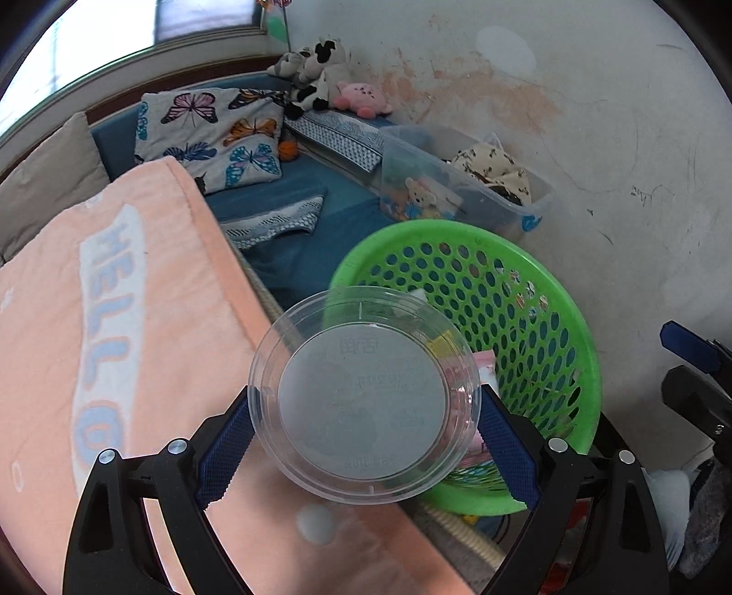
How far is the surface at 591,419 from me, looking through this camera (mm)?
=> ~173 mm
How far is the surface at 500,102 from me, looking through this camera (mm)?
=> ~573 mm
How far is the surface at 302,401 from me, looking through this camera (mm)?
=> ~106 mm
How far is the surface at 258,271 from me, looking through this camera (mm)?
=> ~598 mm
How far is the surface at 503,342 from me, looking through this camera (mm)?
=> ~332 mm
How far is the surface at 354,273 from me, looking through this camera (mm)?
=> ~211 mm
